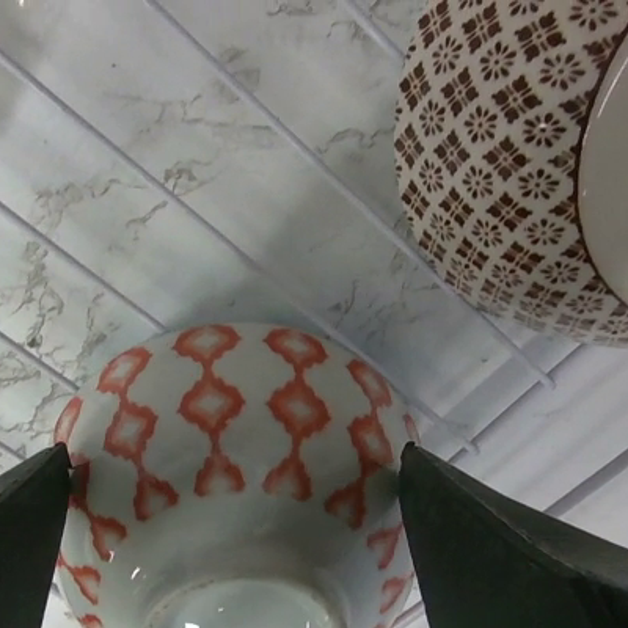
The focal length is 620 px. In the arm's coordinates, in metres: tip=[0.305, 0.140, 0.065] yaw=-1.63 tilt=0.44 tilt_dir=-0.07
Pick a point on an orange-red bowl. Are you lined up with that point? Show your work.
Orange-red bowl: pixel (228, 408)
Spot straight below the gripper: (232, 463)
Offset right in the picture ≈ 0.000 m
Offset up in the picture ≈ 0.016 m
Picture right, in the arm's axes = (cos(yaw), sin(yaw)) = (cos(-1.63), sin(-1.63)) = (-0.059, -0.998)
Picture up, in the arm's axes = (-sin(yaw), cos(yaw)) = (0.998, -0.059)
Move = offset right * picture right + offset up * picture up = 0.000 * (-0.059, -0.998) + 0.016 * (0.998, -0.059) = (0.016, -0.001) m
Goal = tip + move = (0.305, 0.140) + (0.016, -0.001) = (0.321, 0.139) m
Distance to move = sqrt(0.016^2 + (-0.001)^2) = 0.016 m
Lined up (within 0.02 m)? 0.016 < 0.02, so yes
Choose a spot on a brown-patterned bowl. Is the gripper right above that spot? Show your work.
Brown-patterned bowl: pixel (512, 157)
Spot straight below the gripper: (232, 463)
Offset right in the picture ≈ 0.053 m
Offset up in the picture ≈ 0.070 m
Picture right, in the arm's axes = (cos(yaw), sin(yaw)) = (cos(-1.63), sin(-1.63)) = (-0.059, -0.998)
Picture up, in the arm's axes = (-sin(yaw), cos(yaw)) = (0.998, -0.059)
Move = offset right * picture right + offset up * picture up = 0.053 * (-0.059, -0.998) + 0.070 * (0.998, -0.059) = (0.067, -0.057) m
Goal = tip + move = (0.305, 0.140) + (0.067, -0.057) = (0.372, 0.083) m
Distance to move = sqrt(0.067^2 + (-0.057)^2) = 0.088 m
Lined up (within 0.02 m)? 0.088 >= 0.02, so no
